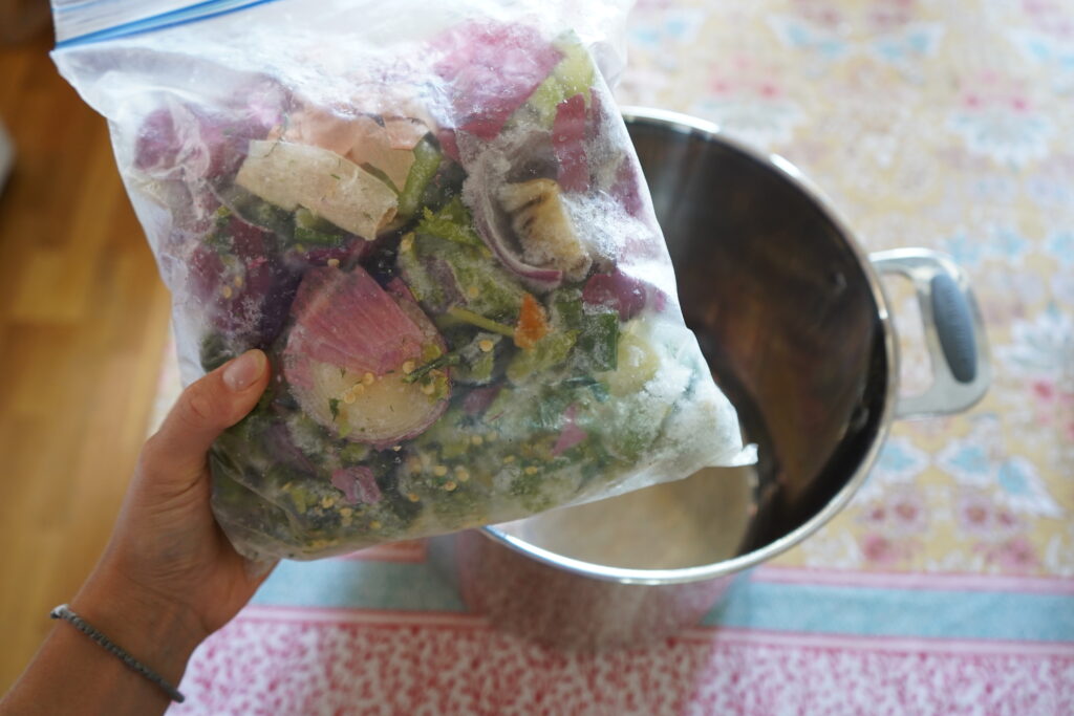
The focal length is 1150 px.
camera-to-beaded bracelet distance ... 483 mm.
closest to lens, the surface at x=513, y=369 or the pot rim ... The surface at x=513, y=369.
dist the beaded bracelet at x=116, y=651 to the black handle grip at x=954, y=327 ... 414 mm.
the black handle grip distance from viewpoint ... 562 mm.
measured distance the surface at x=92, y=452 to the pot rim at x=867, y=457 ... 477 mm.
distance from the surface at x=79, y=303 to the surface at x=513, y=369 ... 480 mm.
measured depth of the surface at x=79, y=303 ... 787 mm.
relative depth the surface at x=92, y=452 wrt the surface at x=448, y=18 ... 295 mm.
